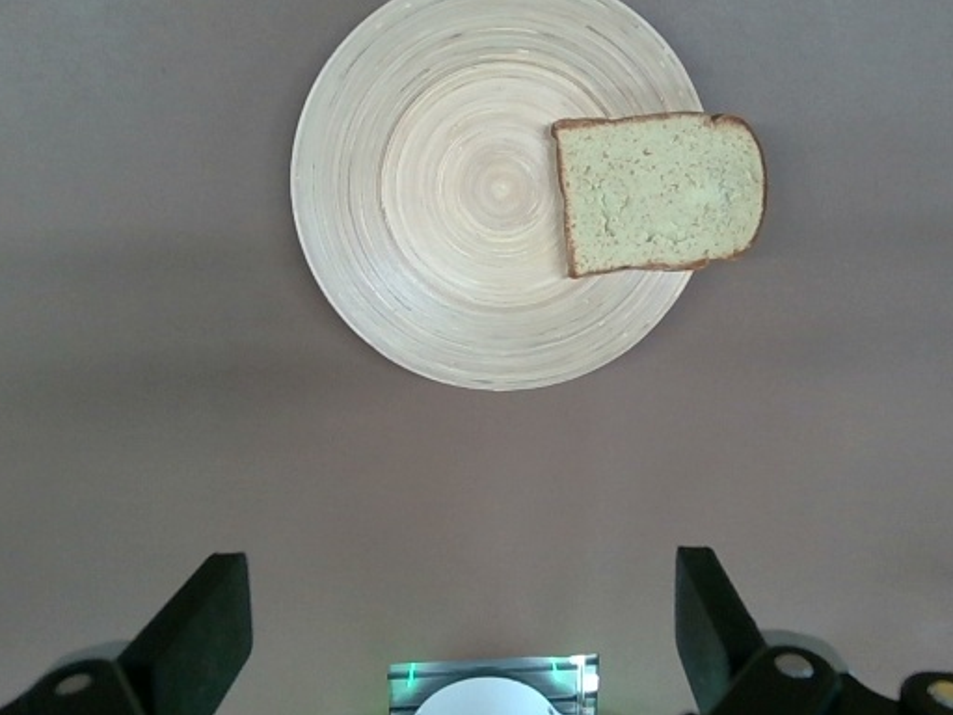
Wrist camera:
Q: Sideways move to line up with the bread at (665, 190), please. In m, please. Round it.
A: right: 0.12 meters
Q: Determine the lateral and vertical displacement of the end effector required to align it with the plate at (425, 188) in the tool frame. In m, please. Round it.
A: left: 0.06 meters, up: 0.11 meters
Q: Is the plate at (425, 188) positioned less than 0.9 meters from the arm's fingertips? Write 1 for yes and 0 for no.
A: 1
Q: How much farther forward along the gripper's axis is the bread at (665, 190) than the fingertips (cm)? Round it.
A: 35 centimeters
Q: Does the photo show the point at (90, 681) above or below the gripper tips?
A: below
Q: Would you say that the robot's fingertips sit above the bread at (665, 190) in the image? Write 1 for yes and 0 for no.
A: 0
